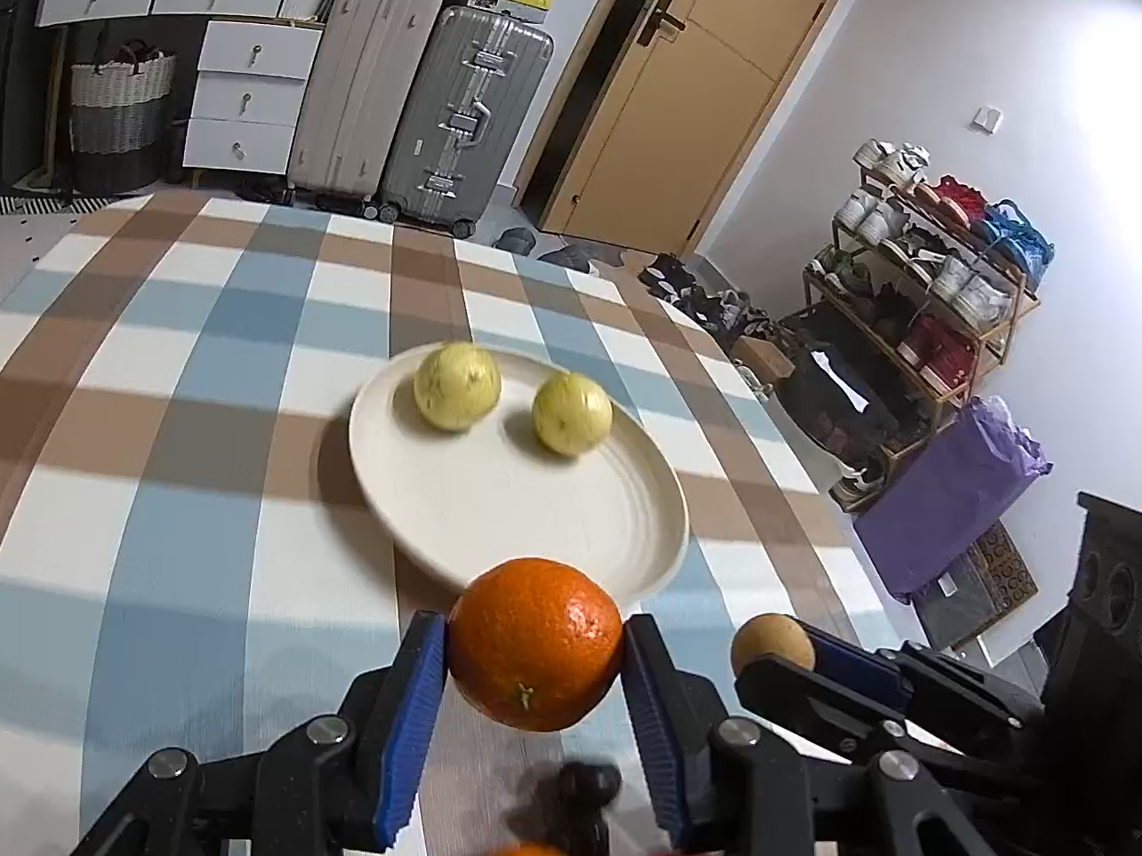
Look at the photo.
Question: I'm about to grab the orange near 536,635. How wide is it? Use centimetres.
Answer: 3.8 cm

Question: Which object has the greater depth, the orange near 536,635 or the white plate near 467,502?
Answer: the white plate

Question: Please check if the large yellow fruit near 457,382's width goes beyond 3.7 cm. Write 1 for yes and 0 for no.
Answer: 1

Question: Of the brown fruit near 763,635 and the large yellow fruit near 457,382, which has the smaller depth?
Answer: the brown fruit

Question: So how far is the orange near 536,635 from the large yellow fruit near 457,382? Use centimetres.
Answer: 25.1 cm

